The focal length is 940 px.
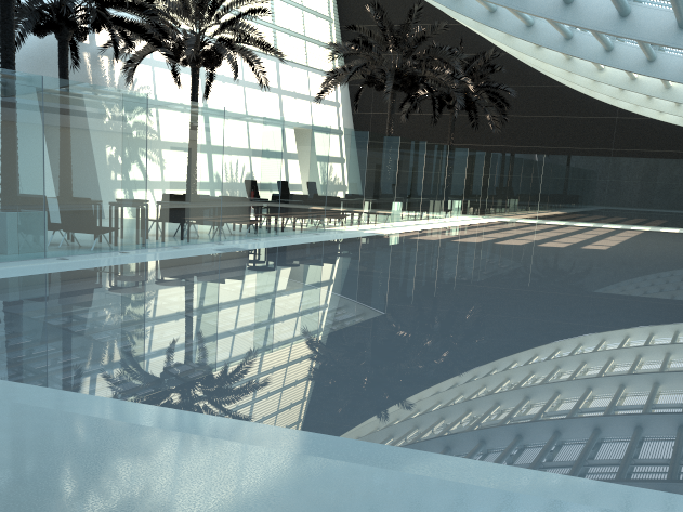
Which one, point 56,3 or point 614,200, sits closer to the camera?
point 56,3

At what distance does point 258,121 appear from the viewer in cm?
2095

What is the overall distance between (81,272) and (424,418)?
837 cm

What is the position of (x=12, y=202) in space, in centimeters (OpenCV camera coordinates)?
(-475, -78, 1369)

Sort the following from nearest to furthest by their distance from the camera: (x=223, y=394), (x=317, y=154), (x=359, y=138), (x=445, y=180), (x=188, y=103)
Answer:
(x=223, y=394) < (x=188, y=103) < (x=317, y=154) < (x=359, y=138) < (x=445, y=180)

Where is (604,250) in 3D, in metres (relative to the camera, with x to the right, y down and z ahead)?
(6.45, -0.06, 24.30)

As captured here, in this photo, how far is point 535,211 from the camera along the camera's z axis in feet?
135

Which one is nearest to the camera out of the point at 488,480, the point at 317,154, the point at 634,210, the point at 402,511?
the point at 402,511

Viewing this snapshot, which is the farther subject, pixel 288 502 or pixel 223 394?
pixel 223 394

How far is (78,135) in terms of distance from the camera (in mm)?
15086

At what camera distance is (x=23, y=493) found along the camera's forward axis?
4.03m

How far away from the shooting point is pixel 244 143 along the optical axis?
20408 mm

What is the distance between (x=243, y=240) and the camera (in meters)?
20.4

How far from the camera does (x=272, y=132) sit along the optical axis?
21.6 metres

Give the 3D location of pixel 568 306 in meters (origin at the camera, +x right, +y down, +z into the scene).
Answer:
(2.90, 0.67, 12.46)

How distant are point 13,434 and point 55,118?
1038 cm

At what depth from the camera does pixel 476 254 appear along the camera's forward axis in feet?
67.5

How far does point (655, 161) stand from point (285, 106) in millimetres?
14700

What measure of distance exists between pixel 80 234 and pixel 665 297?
899cm

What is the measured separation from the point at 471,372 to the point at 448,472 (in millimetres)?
2867

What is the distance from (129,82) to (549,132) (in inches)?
826

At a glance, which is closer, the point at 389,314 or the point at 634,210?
the point at 389,314

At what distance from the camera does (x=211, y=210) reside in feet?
63.3
